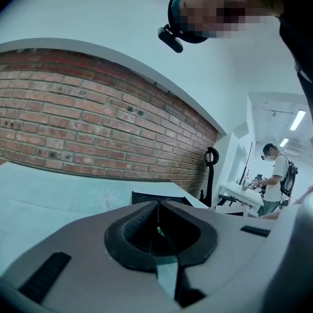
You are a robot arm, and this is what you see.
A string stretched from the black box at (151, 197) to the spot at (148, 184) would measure 269 mm.
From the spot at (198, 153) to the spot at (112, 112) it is 895 mm.
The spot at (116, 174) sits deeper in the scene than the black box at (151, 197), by 219 mm.
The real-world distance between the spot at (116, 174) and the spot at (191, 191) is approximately 909 mm.
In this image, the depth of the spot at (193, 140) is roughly 858 mm.
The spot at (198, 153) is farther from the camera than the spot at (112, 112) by 499 mm.
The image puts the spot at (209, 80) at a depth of 602 mm.
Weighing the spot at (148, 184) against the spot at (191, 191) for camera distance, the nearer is the spot at (148, 184).
